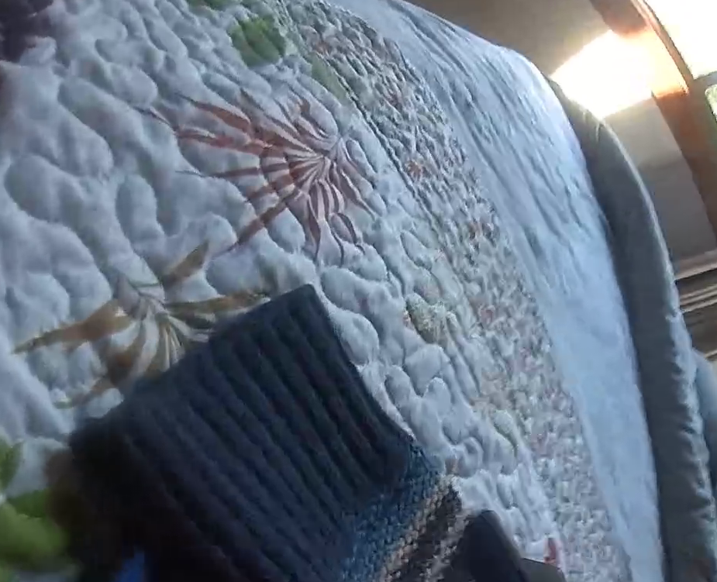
depth of the spot at pixel (180,296) The depth of the spot at pixel (180,296) is 118 millimetres.
Quick one: depth of the spot at pixel (146,388)? The distance from the camera to the spot at pixel (146,388) is 92 millimetres.
Find the depth of the spot at pixel (103,71). The range from the camera to the spot at pixel (103,71) is 127 millimetres.
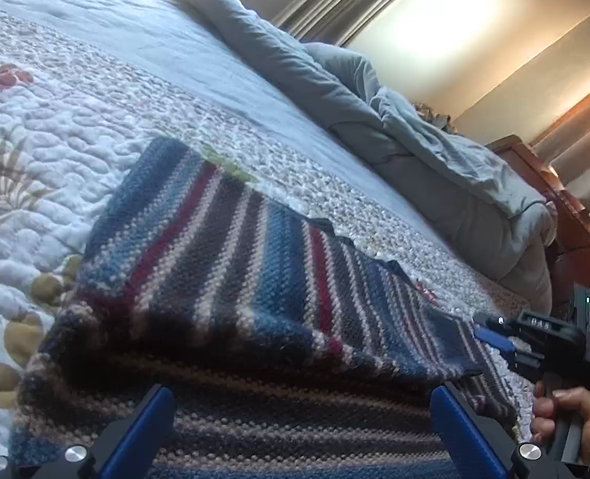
depth of the spot at pixel (260,335) The depth of the spot at pixel (260,335) is 149 millimetres.
Quick one: depth of the spot at pixel (320,437)? The distance from the camera to the spot at pixel (320,437) is 149 millimetres.
Find the depth of the spot at pixel (93,60). The range from the camera to the spot at pixel (93,60) is 309 millimetres.
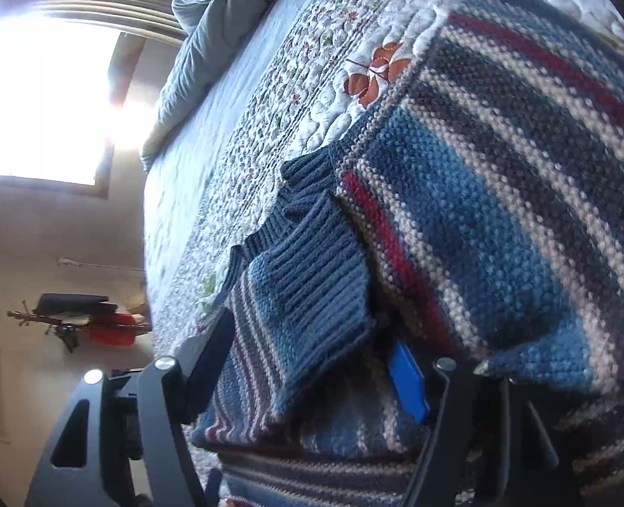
depth of the spot at pixel (324,194) The depth of the spot at pixel (324,194) is 152 millimetres.
Quick one: depth of the spot at pixel (138,320)? The distance from the camera to the spot at pixel (138,320) is 1915 millimetres.
Find the depth of the spot at pixel (460,303). The range from the camera to the spot at pixel (460,303) is 88 millimetres.
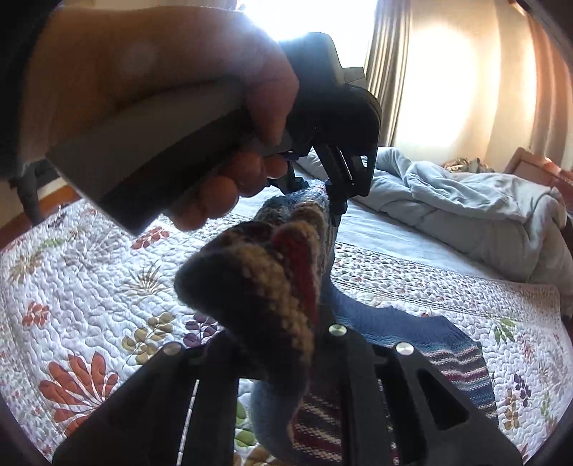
depth of the spot at pixel (357,92) The depth of the spot at pixel (357,92) is 101 millimetres.
Quick one: depth of the spot at pixel (123,104)? The distance from the camera to the spot at pixel (123,104) is 39 millimetres.
Find the depth of the spot at pixel (374,189). The range from the camera to the spot at pixel (374,189) is 762 millimetres.
